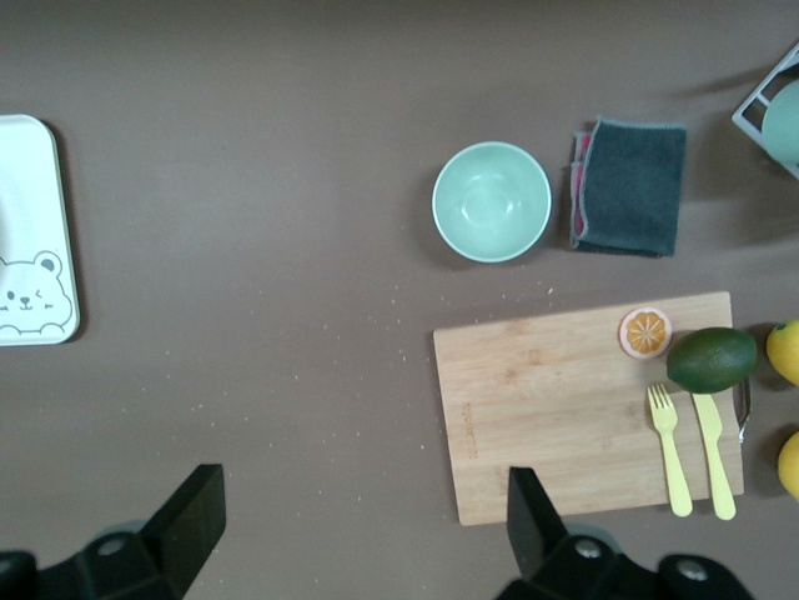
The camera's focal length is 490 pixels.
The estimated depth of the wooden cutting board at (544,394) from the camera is 21.6 in.
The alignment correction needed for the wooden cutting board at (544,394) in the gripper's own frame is 6.9 in right and 3.5 in down.
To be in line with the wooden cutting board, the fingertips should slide 6.9 in right.
